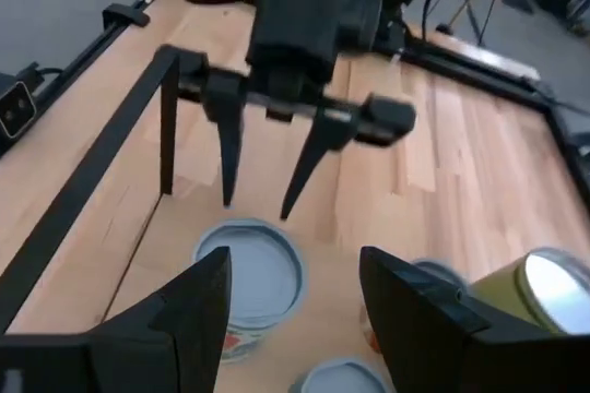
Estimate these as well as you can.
Which way should I jog the tool to line it up with the can at (545, 288), left or right?
right
In the gripper's own coordinates, how far up or down is the can at (545, 288) from its approach axis, in centimetres? Number only. Count down as positive.
7.4
Say the depth of the can at (545, 288). (Unit: centimetres) Number only.
21.9
